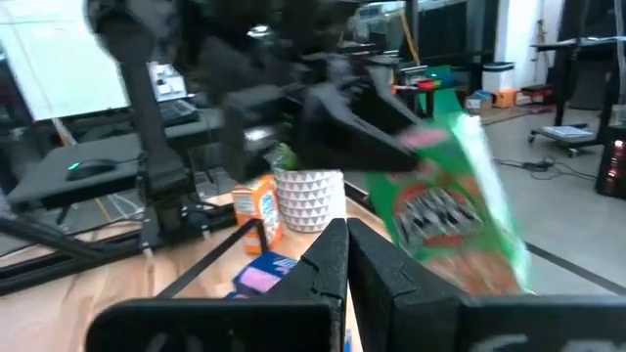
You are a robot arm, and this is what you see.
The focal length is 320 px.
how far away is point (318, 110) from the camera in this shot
0.7 ft

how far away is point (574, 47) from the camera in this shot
10.8 ft

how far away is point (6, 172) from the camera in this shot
9.2 ft

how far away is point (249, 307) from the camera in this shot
0.1 ft

